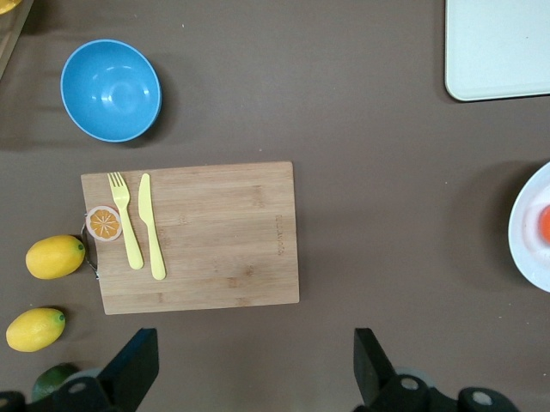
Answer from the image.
Is the gap between the camera and the spot at pixel (169, 75) smaller than 72 centimeters? Answer: Yep
Estimate how far the spot at pixel (531, 223) lies from the spot at pixel (388, 123) in the physical scene. Answer: 29.7 centimeters
More than 100 centimeters between the camera and the spot at pixel (388, 123)? Answer: Nope
the depth at the spot at pixel (233, 76)? Answer: 50.6 centimeters
depth from camera for the spot at pixel (12, 165) Answer: 52.3 centimeters
